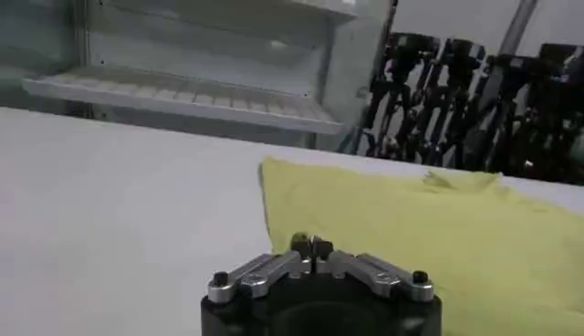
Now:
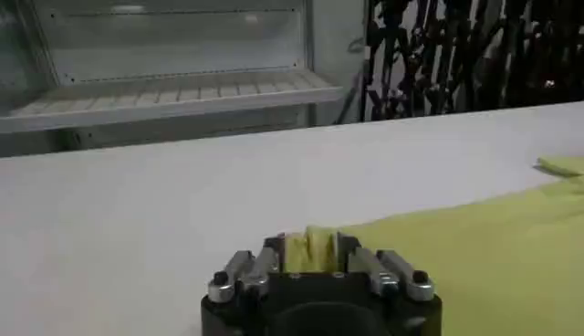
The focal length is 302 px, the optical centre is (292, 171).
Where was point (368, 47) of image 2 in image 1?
[370, 94]
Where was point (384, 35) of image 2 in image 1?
[389, 88]
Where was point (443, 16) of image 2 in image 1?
[445, 84]
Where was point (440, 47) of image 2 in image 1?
[438, 109]
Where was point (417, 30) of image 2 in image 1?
[418, 90]
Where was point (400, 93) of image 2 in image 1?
[394, 142]
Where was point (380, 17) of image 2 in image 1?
[389, 72]
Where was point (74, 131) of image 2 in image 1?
[91, 109]
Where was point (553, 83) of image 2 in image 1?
[532, 164]
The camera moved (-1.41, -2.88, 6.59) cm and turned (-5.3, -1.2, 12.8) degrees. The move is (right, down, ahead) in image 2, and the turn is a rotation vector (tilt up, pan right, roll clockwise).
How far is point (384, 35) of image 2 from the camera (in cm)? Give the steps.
Same point in image 1: (389, 88)
Lens distortion: small
Without the rotation = (389, 88) rotated by (5.3, 1.2, -12.8) degrees = (375, 35)
Shift in x = 375 - 384 = -9 px, too small to triangulate
Depth by eye ≈ 105.1 cm
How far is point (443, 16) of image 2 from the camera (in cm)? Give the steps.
Same point in image 1: (445, 84)
Lens distortion: small
Without the rotation = (445, 84) rotated by (5.3, 1.2, -12.8) degrees = (431, 17)
Shift in x = 431 - 443 = -12 px
Pixels from centre = 431 - 292 = 139 px
Depth = (focal length × move right - pixels from centre × move ahead) / shift = (302 × (-1.41) - 139 × 6.59) / (-12) = (-425.82 - 916.01) / (-12) = -1341.83 / (-12) = 111.8 cm
